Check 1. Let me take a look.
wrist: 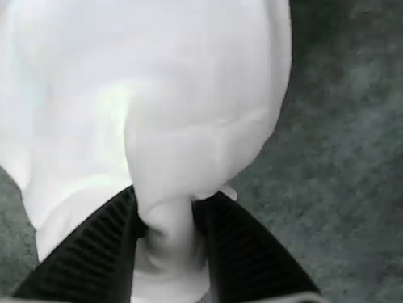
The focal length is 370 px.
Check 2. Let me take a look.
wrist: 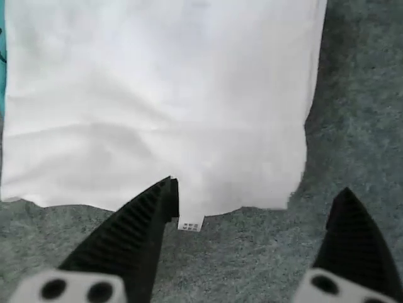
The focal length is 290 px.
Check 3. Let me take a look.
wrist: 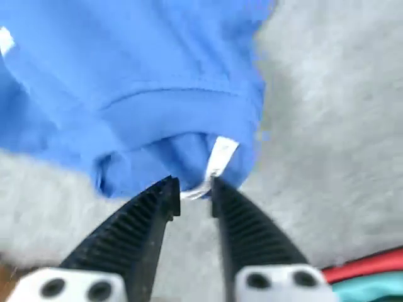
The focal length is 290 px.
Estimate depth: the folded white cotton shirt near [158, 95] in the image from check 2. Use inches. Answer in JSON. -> {"result_in": 8.6}
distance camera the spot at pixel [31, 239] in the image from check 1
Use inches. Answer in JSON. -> {"result_in": 9.0}
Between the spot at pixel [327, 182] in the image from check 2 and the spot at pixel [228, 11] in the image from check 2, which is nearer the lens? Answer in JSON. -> {"result": "spot at pixel [228, 11] in the image from check 2"}
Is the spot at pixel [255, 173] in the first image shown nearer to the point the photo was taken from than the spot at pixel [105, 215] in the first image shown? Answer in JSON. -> {"result": false}
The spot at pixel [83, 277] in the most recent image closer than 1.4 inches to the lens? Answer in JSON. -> {"result": false}
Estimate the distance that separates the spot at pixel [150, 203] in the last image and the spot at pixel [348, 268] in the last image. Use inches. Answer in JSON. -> {"result_in": 7.7}
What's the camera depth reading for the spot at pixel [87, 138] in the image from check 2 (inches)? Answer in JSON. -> {"result_in": 8.9}
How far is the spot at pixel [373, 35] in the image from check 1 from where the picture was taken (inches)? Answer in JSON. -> {"result_in": 6.4}
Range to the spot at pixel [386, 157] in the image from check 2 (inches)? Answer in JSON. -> {"result_in": 9.7}
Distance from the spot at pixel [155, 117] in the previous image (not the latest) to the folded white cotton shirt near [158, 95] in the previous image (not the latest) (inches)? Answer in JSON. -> {"result_in": 0.7}
